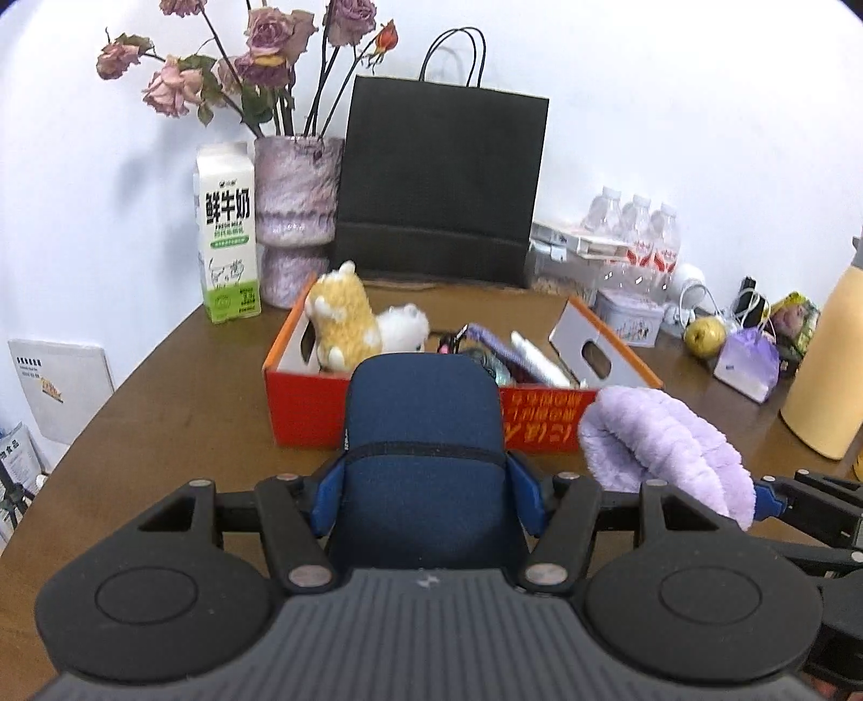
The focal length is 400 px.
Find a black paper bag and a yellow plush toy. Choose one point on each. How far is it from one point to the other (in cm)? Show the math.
Black paper bag: pixel (442, 164), depth ≈ 46.4 cm
Yellow plush toy: pixel (337, 302), depth ≈ 35.8 cm
Offset across the image ≈ 21.7 cm
Depth offset = 46.4 - 35.8 = 10.6 cm
Straight-line distance = √(offset across the image² + depth offset²) = √(21.7² + 10.6²) = 24.2 cm
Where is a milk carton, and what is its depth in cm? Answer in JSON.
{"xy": [223, 169], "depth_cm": 40.2}
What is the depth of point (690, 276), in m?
0.596
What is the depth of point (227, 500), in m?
0.090
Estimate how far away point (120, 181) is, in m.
0.512
